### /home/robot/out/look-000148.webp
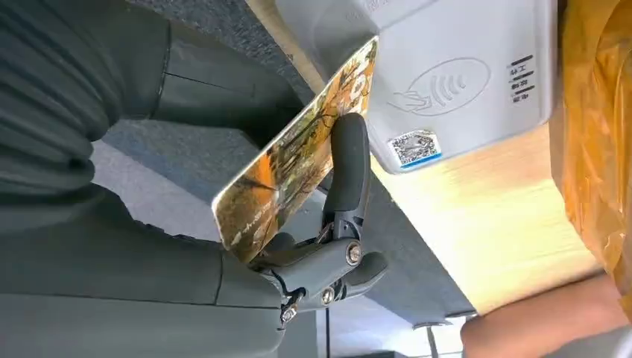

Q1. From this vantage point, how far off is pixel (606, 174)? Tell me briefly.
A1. I'd estimate 0.141 m.

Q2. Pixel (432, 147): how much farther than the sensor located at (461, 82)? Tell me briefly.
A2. The gap is 0.027 m.

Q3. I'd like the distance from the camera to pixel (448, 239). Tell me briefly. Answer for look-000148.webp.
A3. I'd say 0.287 m.

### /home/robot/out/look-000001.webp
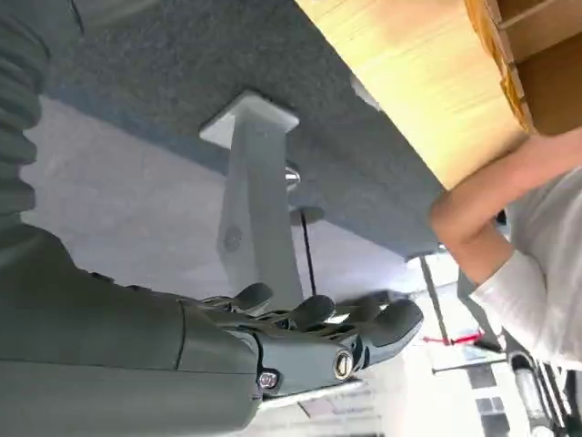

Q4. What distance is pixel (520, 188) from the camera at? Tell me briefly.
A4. Pixel (520, 188) sits about 0.539 m away.

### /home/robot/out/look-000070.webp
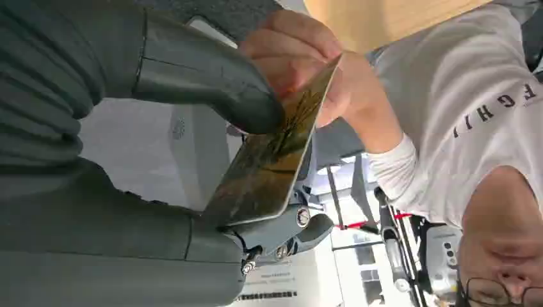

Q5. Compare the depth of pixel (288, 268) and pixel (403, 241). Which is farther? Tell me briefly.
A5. That would be pixel (288, 268).

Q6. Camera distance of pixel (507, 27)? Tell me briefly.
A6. 0.617 m, roughly.

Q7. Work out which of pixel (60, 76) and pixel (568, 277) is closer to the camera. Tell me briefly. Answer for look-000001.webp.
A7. Closer: pixel (568, 277)

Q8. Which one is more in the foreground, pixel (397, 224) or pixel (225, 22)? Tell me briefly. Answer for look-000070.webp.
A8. pixel (225, 22)

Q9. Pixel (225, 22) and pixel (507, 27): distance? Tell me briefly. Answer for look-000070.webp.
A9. ~1.099 m

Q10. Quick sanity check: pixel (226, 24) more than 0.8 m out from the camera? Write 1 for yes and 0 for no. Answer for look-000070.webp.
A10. 1

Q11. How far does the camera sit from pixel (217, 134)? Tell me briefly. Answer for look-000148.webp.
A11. About 1.193 m.

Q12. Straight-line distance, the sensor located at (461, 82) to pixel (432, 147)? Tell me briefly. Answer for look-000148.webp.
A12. About 0.036 m, straight-line.

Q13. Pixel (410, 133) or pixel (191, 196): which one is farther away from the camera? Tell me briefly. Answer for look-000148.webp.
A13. I'd go with pixel (191, 196).

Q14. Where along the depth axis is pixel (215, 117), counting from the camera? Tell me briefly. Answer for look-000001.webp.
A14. 1.515 m or so.

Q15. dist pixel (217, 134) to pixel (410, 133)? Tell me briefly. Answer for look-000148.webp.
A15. Roughly 1.130 m.

